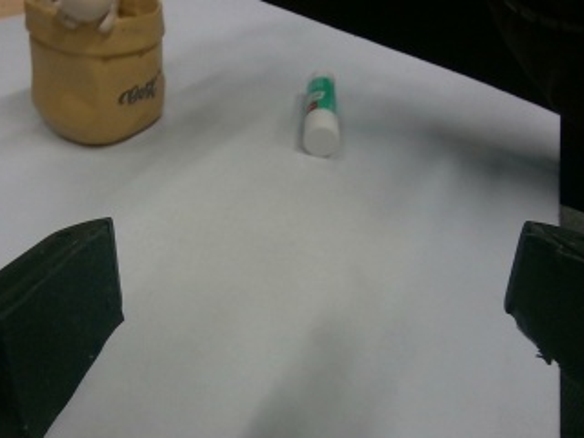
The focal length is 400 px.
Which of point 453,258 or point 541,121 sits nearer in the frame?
point 453,258

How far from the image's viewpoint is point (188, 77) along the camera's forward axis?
0.342 metres

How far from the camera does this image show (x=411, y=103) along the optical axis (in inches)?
15.44

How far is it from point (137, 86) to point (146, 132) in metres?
0.039

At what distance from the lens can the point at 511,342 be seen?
0.211 meters

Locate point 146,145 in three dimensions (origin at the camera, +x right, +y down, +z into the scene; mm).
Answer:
(-98, -50, 264)

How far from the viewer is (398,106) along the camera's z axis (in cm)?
38.0

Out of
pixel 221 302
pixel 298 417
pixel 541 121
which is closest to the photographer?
pixel 298 417

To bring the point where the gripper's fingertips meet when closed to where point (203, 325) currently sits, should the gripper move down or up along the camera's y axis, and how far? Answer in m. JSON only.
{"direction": "down", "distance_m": 0.041}

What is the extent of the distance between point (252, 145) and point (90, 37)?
0.122 metres

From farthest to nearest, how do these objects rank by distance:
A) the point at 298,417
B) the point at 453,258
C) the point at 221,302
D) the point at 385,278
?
the point at 453,258 > the point at 385,278 > the point at 221,302 > the point at 298,417

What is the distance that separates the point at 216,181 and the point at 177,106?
0.303 feet

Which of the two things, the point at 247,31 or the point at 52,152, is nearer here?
the point at 52,152

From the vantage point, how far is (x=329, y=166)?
11.36 inches

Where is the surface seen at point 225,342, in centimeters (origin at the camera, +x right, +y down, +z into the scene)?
(-3.0, 5.5, 17.7)

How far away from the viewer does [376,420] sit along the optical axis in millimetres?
167

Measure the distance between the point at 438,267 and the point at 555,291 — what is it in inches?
6.64

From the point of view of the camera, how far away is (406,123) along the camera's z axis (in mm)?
360

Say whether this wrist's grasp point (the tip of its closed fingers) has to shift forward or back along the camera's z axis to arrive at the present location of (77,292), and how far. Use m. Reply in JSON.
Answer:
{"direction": "back", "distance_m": 0.043}

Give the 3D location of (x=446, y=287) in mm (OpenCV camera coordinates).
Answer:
(88, 39, 229)

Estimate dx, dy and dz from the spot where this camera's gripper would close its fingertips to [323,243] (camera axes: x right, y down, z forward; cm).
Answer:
(1.4, 0.7, 11.9)

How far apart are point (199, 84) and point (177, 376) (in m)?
0.254

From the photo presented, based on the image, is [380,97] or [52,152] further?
[380,97]

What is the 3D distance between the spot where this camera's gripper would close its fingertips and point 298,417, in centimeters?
8.7

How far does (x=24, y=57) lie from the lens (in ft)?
1.025

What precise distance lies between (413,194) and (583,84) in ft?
0.429

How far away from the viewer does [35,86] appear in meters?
0.236
